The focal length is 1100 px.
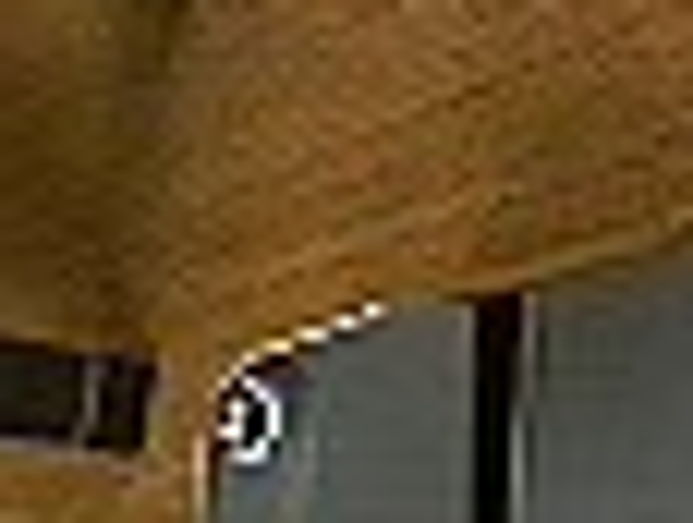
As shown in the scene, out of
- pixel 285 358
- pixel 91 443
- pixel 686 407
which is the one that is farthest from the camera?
pixel 91 443

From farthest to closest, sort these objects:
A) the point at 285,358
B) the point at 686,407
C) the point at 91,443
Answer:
the point at 91,443, the point at 285,358, the point at 686,407

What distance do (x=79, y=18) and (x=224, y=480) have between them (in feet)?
2.33

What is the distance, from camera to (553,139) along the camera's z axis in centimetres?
78.5

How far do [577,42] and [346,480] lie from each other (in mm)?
367

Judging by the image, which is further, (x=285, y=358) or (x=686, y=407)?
(x=285, y=358)

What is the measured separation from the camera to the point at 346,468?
26.61 inches

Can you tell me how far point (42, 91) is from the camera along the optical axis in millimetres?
1279

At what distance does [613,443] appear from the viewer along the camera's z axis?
59.5 centimetres

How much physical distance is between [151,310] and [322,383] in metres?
0.38

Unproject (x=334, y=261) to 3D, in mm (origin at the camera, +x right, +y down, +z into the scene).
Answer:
(-7, 0, 931)

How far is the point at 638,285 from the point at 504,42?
297mm

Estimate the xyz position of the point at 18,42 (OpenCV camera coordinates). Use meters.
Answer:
(-0.361, -0.247, 1.372)

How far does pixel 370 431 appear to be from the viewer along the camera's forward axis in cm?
67.2

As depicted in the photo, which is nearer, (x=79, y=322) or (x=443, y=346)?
(x=443, y=346)

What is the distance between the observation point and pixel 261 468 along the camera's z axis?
2.381ft

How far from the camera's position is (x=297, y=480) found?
0.70 meters

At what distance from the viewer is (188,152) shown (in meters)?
1.07

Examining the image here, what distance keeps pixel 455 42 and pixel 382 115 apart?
0.281 ft

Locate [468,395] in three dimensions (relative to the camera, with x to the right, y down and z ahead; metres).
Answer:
(0.070, 0.077, 0.631)

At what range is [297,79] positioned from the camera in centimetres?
100.2

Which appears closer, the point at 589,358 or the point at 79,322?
the point at 589,358

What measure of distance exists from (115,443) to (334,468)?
0.49 m
